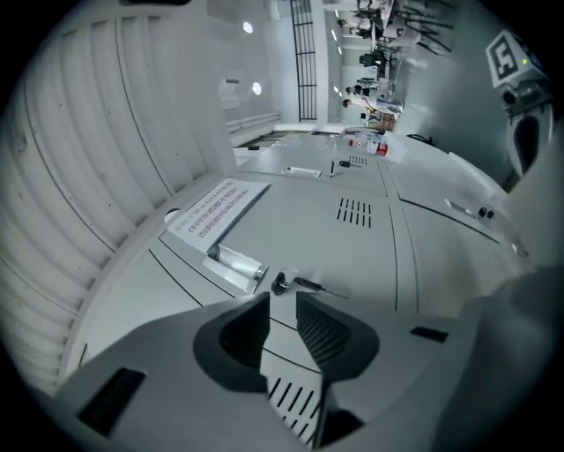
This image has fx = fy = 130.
By my estimate, the key at (x=310, y=285) is 14.1 centimetres from the camera.
The depth of pixel (x=351, y=274) is 14.5 centimetres.
distance from the key at (x=310, y=285) to pixel (x=174, y=256) is roughly 22.4 centimetres
From the camera's viewpoint, the farther of pixel (x=180, y=125) and pixel (x=174, y=256) is pixel (x=180, y=125).
Between pixel (x=256, y=114) and pixel (x=212, y=277), the more distant from the lens is pixel (x=256, y=114).
Looking through the camera, pixel (x=269, y=265) is about 16.8 centimetres away.
